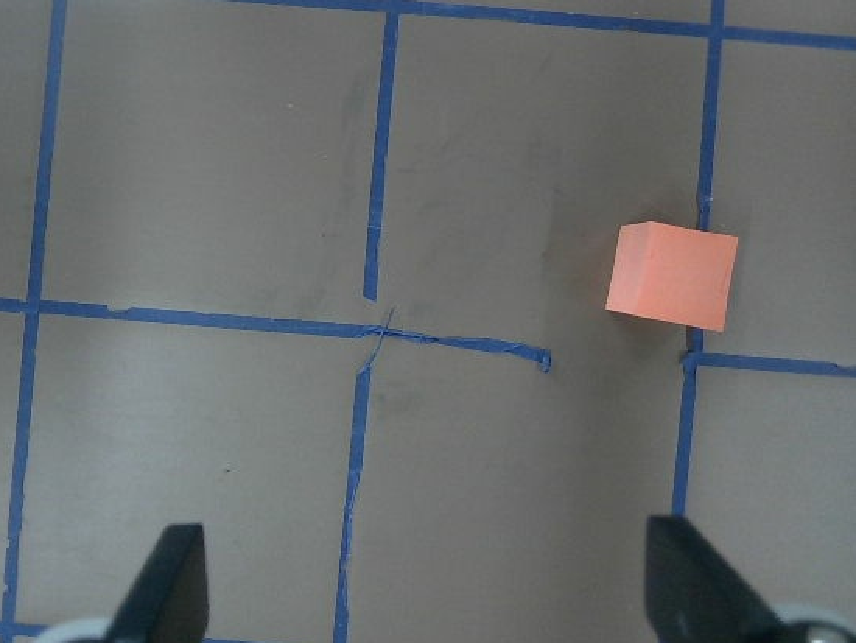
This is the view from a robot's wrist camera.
Relative to the hand, does the orange block fall on the left or right? -> right
Approach-axis distance from fingertips to the orange block, please. Measure in mm. -> 310 millimeters
Vertical misalignment, gripper frame, to the orange block: how much and which way? Measure in mm. -> up: 30 millimeters
